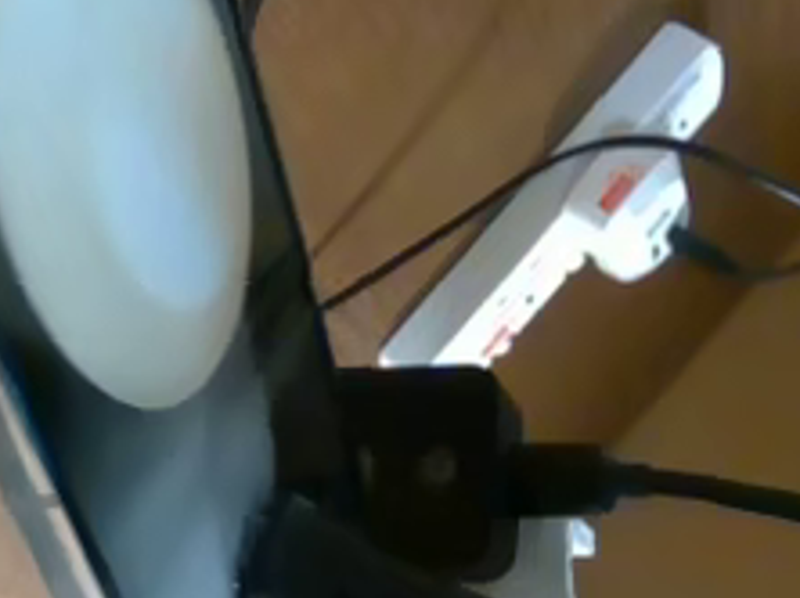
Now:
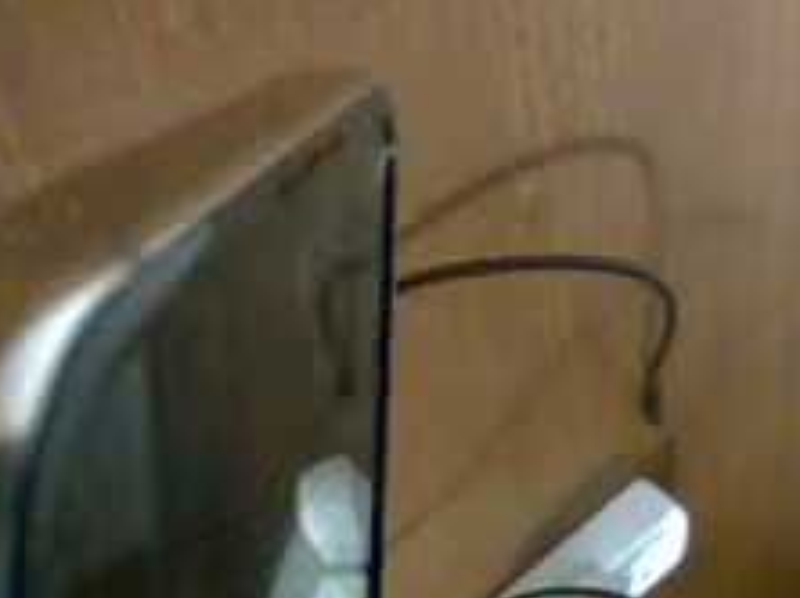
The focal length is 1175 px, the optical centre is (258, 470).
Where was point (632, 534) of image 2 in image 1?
[666, 81]
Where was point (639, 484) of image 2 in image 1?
[668, 27]
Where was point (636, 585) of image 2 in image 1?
[674, 133]
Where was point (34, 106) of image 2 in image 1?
out of view
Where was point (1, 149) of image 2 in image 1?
out of view
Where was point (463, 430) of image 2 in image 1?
out of view
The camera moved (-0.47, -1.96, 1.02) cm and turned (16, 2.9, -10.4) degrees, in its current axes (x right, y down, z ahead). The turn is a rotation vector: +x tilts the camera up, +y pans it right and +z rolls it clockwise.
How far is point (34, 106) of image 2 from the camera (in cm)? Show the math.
In image 1: out of view, so can't triangulate
Depth ≈ 25.5 cm
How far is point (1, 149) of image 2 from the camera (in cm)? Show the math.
In image 1: out of view, so can't triangulate
Depth ≈ 25.7 cm
